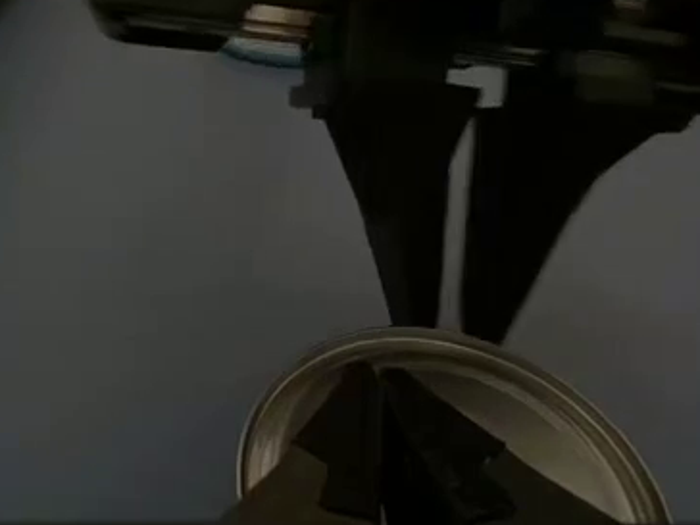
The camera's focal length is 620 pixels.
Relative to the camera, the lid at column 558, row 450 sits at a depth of 128mm.
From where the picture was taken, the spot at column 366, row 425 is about 80mm away.
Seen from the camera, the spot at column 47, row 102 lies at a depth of 290mm.
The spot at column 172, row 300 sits 198mm from the camera.
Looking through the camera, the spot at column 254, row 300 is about 205mm away.
